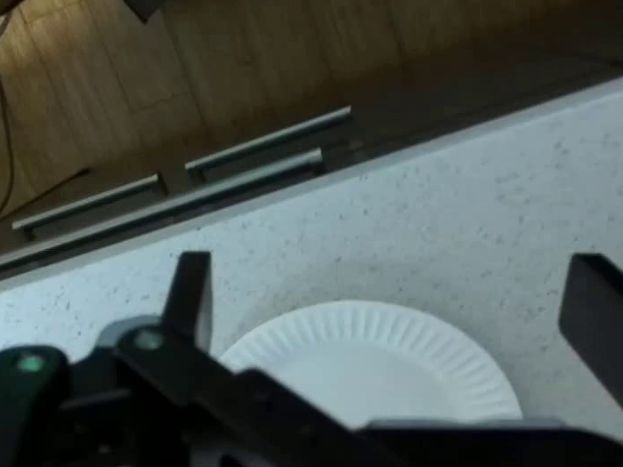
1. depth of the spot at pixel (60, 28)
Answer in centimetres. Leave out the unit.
130.9
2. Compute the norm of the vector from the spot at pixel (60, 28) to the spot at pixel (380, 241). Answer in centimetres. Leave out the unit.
114.5
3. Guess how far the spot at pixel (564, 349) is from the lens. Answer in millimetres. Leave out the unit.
427
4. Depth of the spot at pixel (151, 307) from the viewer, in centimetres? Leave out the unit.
43.3
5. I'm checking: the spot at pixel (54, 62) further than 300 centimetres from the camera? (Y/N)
N
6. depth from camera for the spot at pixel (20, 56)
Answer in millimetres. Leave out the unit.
1332
